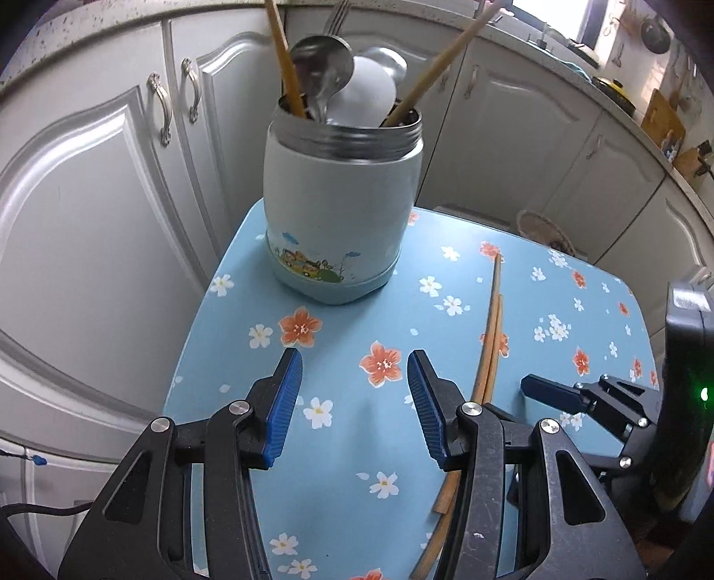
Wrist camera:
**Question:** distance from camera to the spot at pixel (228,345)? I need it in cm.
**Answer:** 18 centimetres

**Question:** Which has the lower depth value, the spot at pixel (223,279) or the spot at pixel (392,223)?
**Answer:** the spot at pixel (392,223)

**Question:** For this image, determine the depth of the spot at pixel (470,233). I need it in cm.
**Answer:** 27 centimetres

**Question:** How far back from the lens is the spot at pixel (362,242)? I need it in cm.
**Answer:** 16 centimetres

